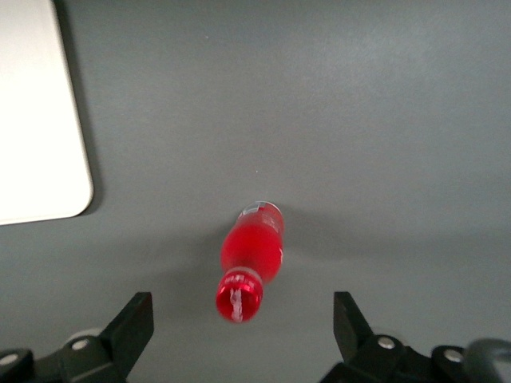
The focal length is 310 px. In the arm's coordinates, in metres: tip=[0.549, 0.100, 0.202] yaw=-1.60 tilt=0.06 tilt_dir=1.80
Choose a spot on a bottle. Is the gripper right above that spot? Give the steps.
Bottle: pixel (253, 253)
Spot straight below the gripper: (245, 275)
Gap right in the image ~ 0.002 m
Gap up in the image ~ 0.000 m
Image right, in the arm's axes = (cos(yaw), sin(yaw)) = (cos(-1.60), sin(-1.60)) = (-0.029, -1.000)
Image up, in the arm's axes = (-sin(yaw), cos(yaw)) = (1.000, -0.029)
Move = gap right * image right + gap up * image up = 0.002 * (-0.029, -1.000) + 0.000 * (1.000, -0.029) = (0.000, -0.002) m
Target = tip + move = (0.549, 0.100) + (0.000, -0.002) = (0.549, 0.098) m
Length of the move = sqrt(0.000**2 + (-0.002)**2) = 0.002 m
Lined up (within 0.02 m)? 0.002 < 0.02, so yes
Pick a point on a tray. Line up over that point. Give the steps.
Tray: pixel (36, 120)
Spot straight below the gripper: (245, 275)
Gap right in the image ~ -0.252 m
Gap up in the image ~ 0.112 m
Image right, in the arm's axes = (cos(yaw), sin(yaw)) = (cos(-1.60), sin(-1.60)) = (-0.029, -1.000)
Image up, in the arm's axes = (-sin(yaw), cos(yaw)) = (1.000, -0.029)
Move = gap right * image right + gap up * image up = -0.252 * (-0.029, -1.000) + 0.112 * (1.000, -0.029) = (0.119, 0.249) m
Target = tip + move = (0.549, 0.100) + (0.119, 0.249) = (0.668, 0.349) m
Length of the move = sqrt(0.119**2 + 0.249**2) = 0.276 m
Lined up before moving (within 0.02 m)? 0.276 >= 0.02, so no
